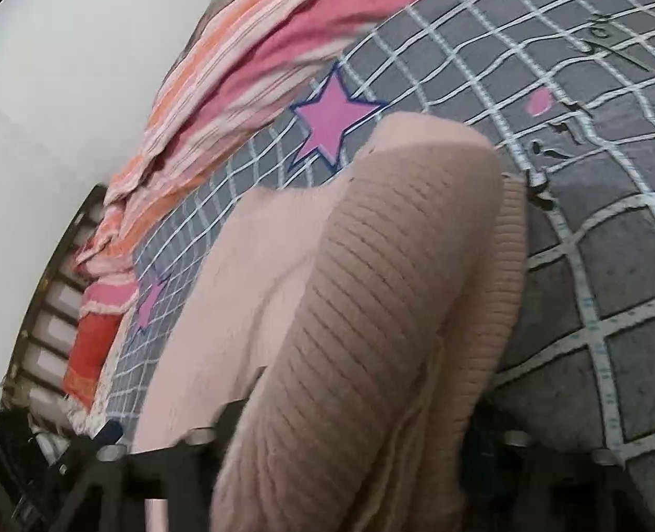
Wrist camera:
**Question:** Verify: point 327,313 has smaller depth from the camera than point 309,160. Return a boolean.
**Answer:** true

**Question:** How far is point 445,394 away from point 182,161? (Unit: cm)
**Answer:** 51.0 cm

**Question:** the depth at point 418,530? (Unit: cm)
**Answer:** 6.6 cm

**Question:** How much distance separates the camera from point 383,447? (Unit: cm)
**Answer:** 6.6 cm

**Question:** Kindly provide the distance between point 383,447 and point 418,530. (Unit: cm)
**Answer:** 3.5 cm

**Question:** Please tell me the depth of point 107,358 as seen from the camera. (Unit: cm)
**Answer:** 74.2 cm

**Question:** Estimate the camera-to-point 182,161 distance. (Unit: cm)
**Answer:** 46.2 cm

